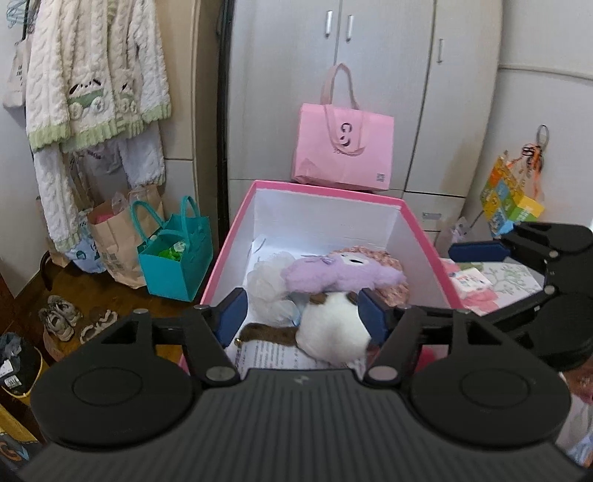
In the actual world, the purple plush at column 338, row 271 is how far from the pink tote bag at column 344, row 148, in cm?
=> Around 67 cm, point to point.
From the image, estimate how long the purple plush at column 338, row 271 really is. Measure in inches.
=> Maybe 5 in.
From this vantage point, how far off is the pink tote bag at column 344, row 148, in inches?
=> About 34 in from the camera.
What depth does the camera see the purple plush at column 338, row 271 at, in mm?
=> It's roughly 263 mm from the lens.
